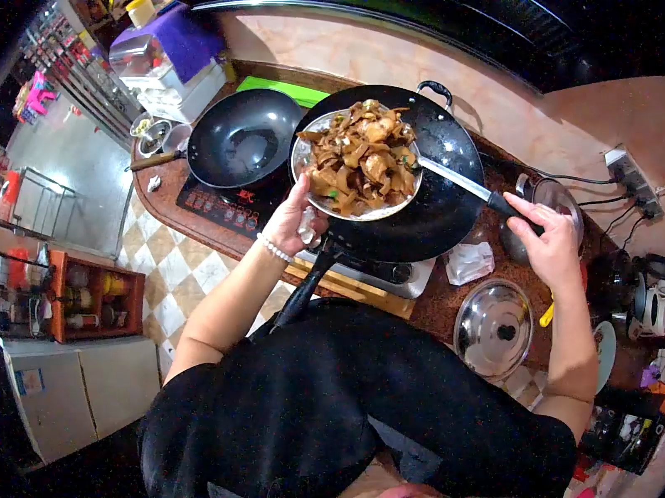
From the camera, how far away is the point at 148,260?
1.351 metres

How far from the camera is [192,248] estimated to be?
1442mm

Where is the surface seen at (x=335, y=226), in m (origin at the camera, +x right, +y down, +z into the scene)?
(0.005, -0.042, 0.477)

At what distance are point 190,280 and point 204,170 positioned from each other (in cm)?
94.6

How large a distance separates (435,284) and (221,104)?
0.886 m

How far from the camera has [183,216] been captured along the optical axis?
2.223 ft

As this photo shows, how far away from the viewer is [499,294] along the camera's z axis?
624 mm

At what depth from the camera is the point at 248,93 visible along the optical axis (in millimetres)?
719

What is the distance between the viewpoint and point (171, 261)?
54.26 inches

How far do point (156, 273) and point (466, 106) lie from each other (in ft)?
5.875

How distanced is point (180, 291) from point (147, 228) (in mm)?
633

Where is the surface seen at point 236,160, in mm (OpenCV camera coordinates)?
(-278, -255, 669)

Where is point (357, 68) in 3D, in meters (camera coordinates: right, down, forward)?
(0.064, -0.521, 0.601)

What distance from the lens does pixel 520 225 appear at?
250 mm

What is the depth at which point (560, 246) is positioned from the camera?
201 mm

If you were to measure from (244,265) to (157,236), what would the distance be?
5.000 feet

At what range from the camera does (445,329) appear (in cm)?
60.4
